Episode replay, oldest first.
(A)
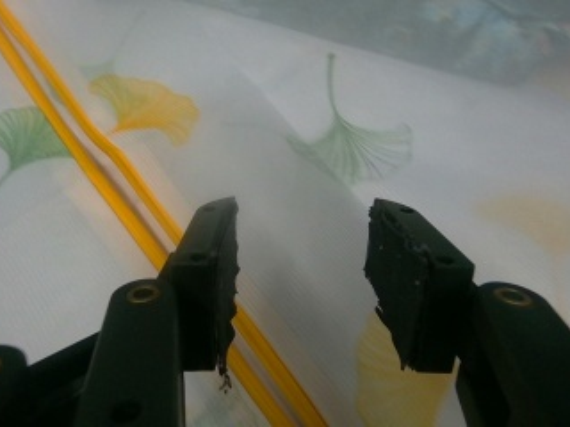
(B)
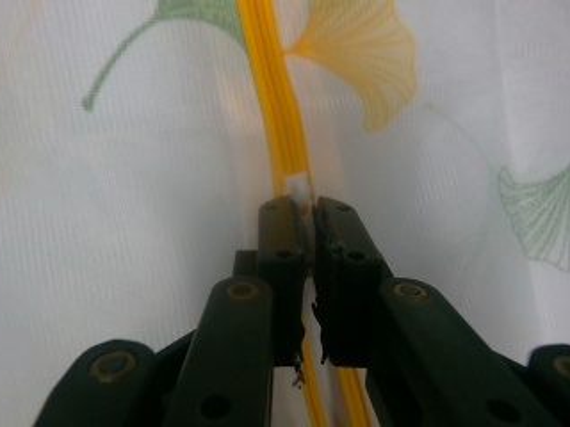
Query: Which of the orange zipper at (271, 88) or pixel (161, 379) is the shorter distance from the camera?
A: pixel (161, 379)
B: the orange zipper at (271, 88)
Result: A
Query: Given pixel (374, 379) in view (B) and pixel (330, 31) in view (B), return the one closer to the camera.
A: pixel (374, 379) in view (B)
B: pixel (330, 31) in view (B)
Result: A
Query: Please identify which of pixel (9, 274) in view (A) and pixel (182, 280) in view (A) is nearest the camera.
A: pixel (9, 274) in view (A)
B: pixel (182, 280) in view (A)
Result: B
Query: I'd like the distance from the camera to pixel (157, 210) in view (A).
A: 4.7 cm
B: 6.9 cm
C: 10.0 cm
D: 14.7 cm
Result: D
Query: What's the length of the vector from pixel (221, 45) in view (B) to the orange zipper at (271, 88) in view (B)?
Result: 1.6 cm
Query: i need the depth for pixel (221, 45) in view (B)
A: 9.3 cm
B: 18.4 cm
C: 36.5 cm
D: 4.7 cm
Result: A
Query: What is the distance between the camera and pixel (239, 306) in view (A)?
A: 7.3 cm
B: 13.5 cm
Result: B
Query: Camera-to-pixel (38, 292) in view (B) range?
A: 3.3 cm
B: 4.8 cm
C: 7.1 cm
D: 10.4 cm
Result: D
